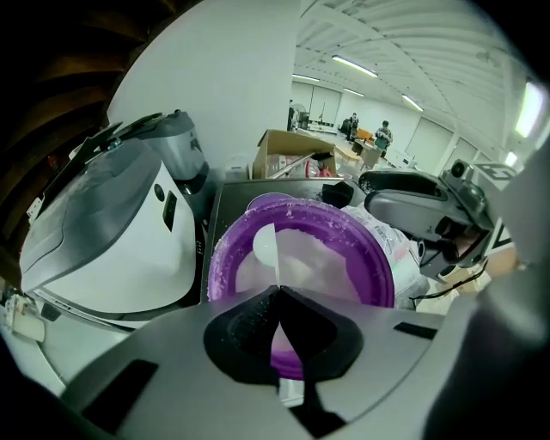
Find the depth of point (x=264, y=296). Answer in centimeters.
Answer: Approximately 9.1 cm.
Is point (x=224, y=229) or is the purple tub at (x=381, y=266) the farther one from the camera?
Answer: I'd go with point (x=224, y=229).
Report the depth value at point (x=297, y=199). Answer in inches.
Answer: About 6.2 in from the camera.
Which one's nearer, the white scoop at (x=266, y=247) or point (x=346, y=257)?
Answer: The white scoop at (x=266, y=247) is in front.
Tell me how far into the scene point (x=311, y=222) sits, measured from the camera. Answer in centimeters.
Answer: Estimated at 17.5 cm.
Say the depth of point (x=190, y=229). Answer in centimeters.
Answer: Depth: 47.3 cm.
